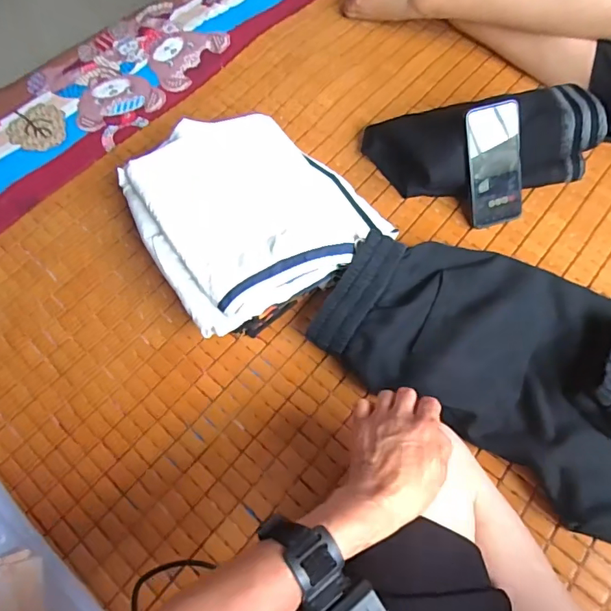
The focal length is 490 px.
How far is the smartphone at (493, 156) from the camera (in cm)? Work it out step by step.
Edges: (491, 104), (497, 224)
True size across the view ≈ 16.7 cm
Size in the image = √((497 - 491)² + (224 - 104)²) = 120 px
Depth = focal length · true size / size in the image = 490 · 16.7 / 120 = 68.2 cm
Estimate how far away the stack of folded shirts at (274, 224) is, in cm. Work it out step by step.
Edges: (174, 291), (345, 178)
True size across the view ≈ 28.1 cm
Size in the image = √((345 - 174)² + (291 - 178)²) = 205 px
Depth = focal length · true size / size in the image = 490 · 28.1 / 205 = 67.2 cm
